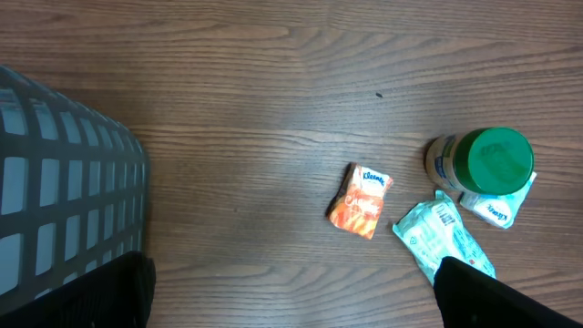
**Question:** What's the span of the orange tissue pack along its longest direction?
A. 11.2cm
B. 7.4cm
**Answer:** B

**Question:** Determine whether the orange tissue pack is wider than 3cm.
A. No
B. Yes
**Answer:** B

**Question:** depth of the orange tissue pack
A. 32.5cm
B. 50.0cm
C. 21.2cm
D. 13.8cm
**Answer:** A

